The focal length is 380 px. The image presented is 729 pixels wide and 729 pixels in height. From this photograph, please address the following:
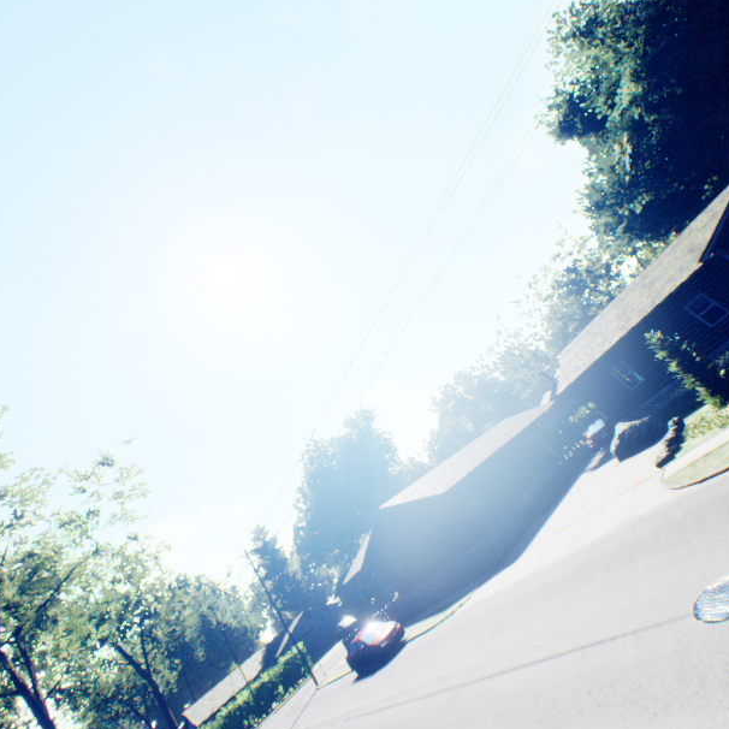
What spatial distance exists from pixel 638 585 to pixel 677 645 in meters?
2.59

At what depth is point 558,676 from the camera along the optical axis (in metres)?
7.85

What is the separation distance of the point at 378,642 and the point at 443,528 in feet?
25.0

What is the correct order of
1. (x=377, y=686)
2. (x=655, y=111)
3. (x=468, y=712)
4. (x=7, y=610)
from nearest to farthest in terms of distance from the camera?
1. (x=468, y=712)
2. (x=377, y=686)
3. (x=7, y=610)
4. (x=655, y=111)

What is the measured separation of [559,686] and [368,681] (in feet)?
51.6

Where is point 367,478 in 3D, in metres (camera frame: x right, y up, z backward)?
(0.56, -21.25, -72.29)

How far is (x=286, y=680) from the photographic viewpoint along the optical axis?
41606mm

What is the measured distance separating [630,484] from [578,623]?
27.7 ft

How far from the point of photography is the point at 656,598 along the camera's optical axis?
7664 mm

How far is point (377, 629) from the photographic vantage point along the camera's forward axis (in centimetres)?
2216

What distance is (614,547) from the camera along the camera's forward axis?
11198 millimetres

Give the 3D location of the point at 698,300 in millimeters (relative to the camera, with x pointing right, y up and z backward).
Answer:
(23627, 4567, -27506)

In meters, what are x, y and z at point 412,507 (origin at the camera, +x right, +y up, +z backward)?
(3.31, -9.92, -26.95)

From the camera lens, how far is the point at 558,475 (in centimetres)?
3187

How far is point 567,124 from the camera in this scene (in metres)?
38.9

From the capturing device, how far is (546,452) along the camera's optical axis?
33.5 m

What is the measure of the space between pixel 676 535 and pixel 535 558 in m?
7.77

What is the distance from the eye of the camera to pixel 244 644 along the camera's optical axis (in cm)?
7819

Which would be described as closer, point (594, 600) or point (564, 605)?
point (594, 600)

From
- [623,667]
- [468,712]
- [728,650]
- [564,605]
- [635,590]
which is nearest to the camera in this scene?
[728,650]

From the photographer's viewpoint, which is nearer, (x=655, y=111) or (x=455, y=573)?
(x=455, y=573)

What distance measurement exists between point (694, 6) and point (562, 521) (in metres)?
45.1

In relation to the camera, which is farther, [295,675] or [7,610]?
[295,675]
